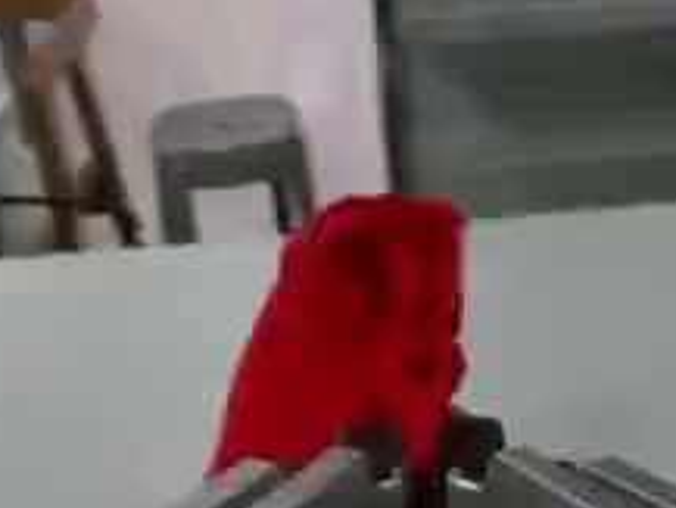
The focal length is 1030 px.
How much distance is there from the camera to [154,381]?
52.2 centimetres

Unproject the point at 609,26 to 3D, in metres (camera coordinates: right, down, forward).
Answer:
(0.335, -0.281, 1.247)

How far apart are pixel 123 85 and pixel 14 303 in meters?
1.40

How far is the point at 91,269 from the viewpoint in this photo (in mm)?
638

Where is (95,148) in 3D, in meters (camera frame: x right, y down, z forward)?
(-0.376, -0.166, 1.594)

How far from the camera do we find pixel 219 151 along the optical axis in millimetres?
1602

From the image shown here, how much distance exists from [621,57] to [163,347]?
49.75 inches

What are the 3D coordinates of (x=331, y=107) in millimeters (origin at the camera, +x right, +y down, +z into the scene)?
(-11, -278, 1929)

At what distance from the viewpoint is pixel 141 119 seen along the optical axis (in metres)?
1.97

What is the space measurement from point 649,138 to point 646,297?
1.22 metres

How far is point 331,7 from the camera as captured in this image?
6.029 feet

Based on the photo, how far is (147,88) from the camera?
1944 millimetres

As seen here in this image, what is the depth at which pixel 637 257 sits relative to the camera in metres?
0.58

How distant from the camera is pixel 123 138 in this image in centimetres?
198.6

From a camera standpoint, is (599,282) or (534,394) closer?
(534,394)

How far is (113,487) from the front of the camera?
0.46m

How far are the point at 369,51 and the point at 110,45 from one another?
486 mm

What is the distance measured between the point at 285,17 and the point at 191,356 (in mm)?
1401

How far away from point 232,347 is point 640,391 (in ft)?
0.68
